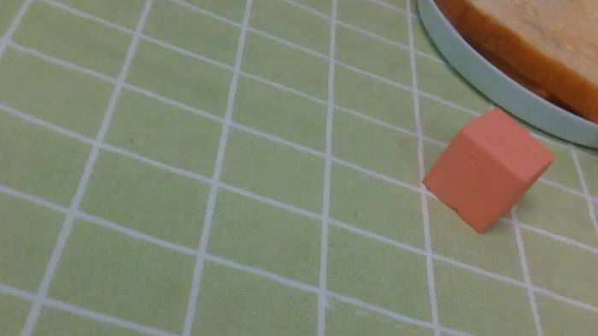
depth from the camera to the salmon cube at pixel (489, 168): 13 in
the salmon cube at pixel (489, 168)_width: 2 in
